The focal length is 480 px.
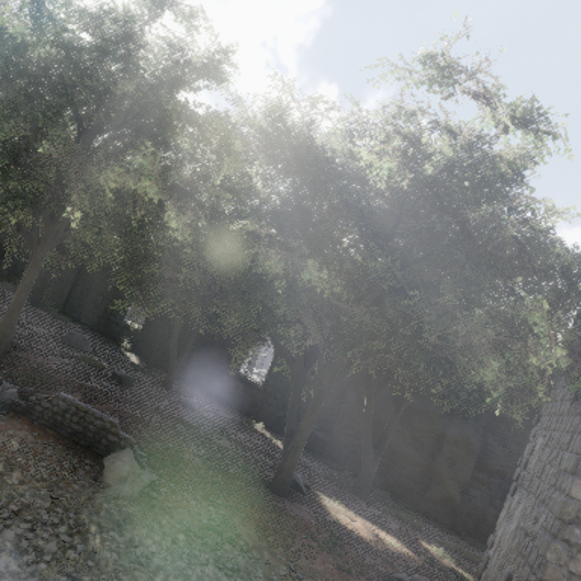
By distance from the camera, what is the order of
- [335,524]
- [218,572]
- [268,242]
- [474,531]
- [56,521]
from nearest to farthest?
[56,521], [218,572], [268,242], [335,524], [474,531]

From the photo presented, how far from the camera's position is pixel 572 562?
377 inches

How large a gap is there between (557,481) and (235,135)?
411 inches

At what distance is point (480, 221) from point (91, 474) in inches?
424

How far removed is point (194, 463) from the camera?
506 inches

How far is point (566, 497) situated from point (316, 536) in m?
5.55

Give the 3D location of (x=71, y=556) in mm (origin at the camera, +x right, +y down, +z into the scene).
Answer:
(-3913, 4760, 7970)

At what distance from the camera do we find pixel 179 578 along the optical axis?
28.6ft

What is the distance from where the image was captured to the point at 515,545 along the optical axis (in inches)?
479

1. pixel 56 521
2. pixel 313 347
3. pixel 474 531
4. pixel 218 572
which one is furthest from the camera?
pixel 474 531

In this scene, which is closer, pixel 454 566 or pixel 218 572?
pixel 218 572

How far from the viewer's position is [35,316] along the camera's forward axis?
22.3 meters

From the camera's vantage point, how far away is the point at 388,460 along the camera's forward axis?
77.7 ft

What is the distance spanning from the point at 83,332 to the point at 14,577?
19944mm

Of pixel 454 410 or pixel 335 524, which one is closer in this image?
pixel 335 524

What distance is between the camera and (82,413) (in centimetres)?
1147

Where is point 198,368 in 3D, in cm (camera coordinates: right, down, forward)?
(-530, 447, 2675)

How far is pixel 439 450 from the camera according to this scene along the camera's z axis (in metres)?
23.2

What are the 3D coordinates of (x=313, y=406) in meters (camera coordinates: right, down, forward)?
(0.57, 3.34, 13.93)

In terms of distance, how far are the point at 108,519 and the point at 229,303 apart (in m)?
7.13

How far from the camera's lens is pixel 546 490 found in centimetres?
1154

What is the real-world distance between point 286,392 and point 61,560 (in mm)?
18033

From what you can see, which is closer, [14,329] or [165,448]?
[165,448]
